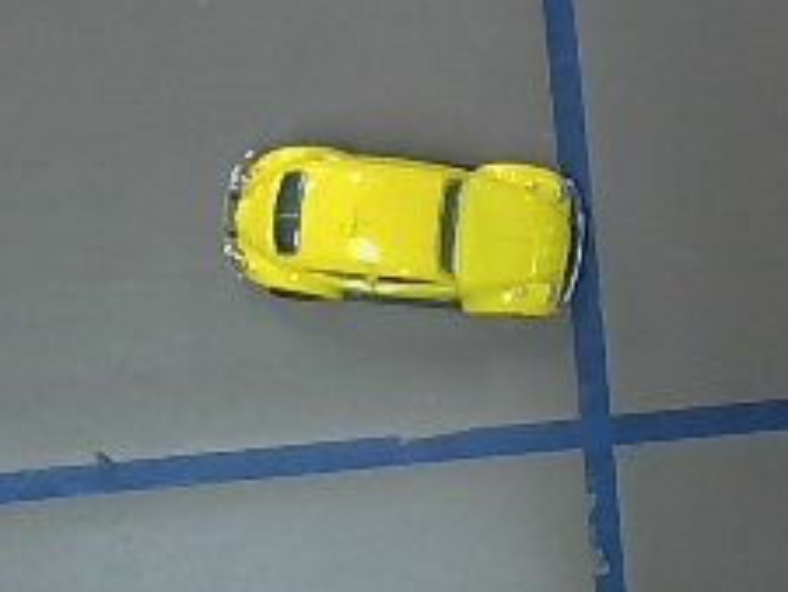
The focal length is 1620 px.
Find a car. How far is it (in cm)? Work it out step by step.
Location: (323, 222)
Edges: (230, 216), (579, 244)
Size in pixels = √((579 − 230)² + (244 − 216)²) = 350 px
True size ≈ 11.0 cm
Depth = focal length × true size / size in pixels = 1620 × 11.0 / 350 = 50.9 cm
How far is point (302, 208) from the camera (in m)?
0.50
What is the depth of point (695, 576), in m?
0.53
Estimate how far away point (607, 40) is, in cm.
52.6
